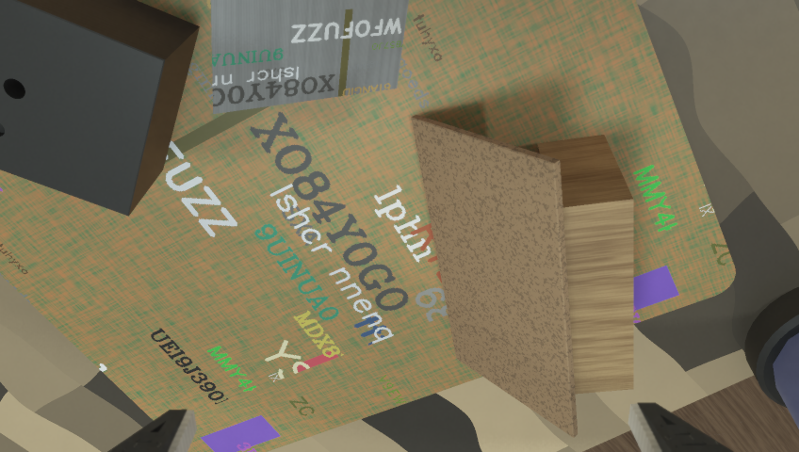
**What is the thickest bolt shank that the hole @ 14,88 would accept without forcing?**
0.9 cm

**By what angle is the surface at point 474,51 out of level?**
0 degrees

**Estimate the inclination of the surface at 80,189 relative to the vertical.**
90 degrees

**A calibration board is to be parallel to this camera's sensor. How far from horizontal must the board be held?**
33 degrees

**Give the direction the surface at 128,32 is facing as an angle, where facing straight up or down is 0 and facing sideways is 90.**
90 degrees

